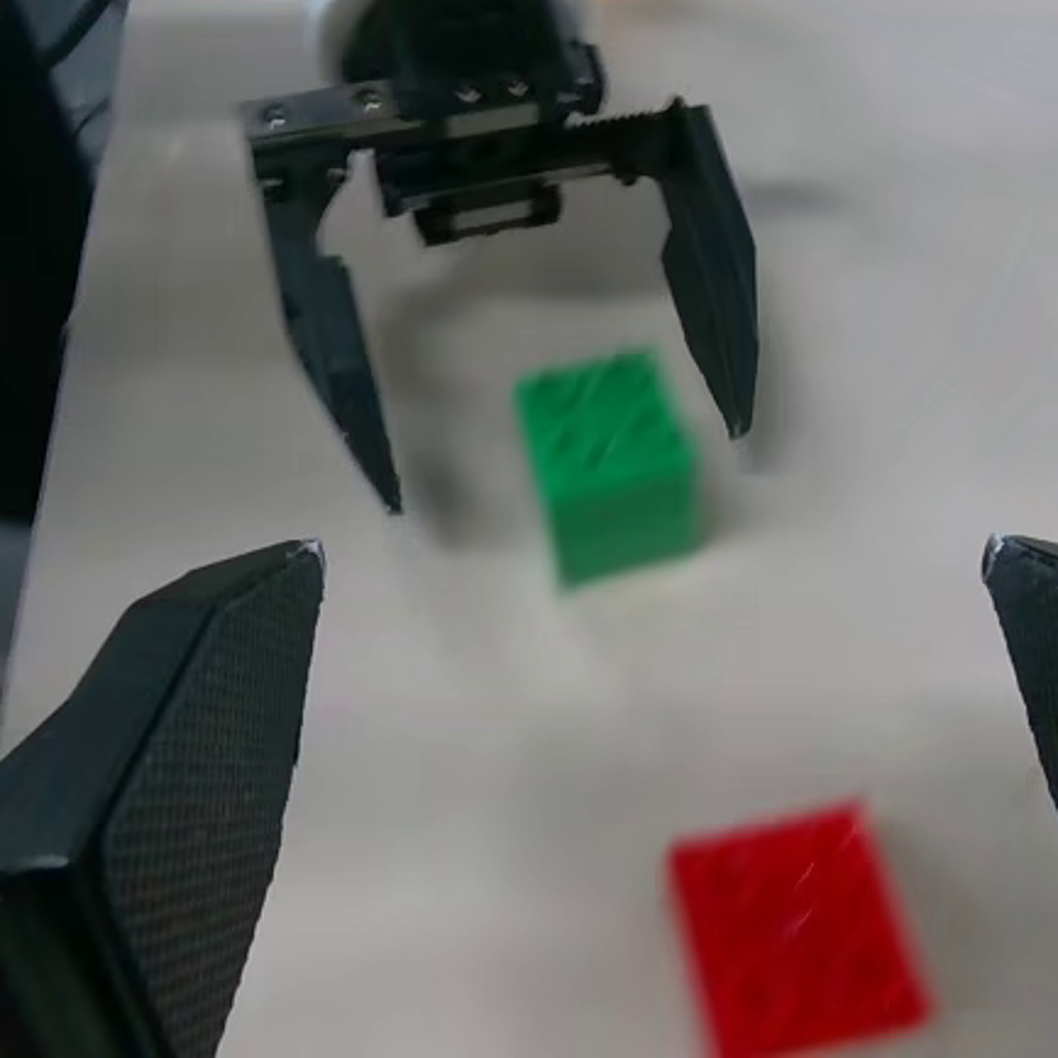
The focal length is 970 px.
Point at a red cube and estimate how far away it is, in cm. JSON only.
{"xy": [800, 956], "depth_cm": 13.6}
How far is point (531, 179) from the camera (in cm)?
22.3
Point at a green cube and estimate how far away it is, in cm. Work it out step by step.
Location: (612, 475)
Opposite edges: (586, 361), (641, 564)
Apparent size = √((641 − 586)² + (564 − 361)²) = 210 px
Real size ≈ 4.4 cm
Depth = focal length × real size ÷ apparent size = 970 × 4.4 ÷ 210 = 20.3 cm
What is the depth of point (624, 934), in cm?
16.0
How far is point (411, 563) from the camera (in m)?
0.212
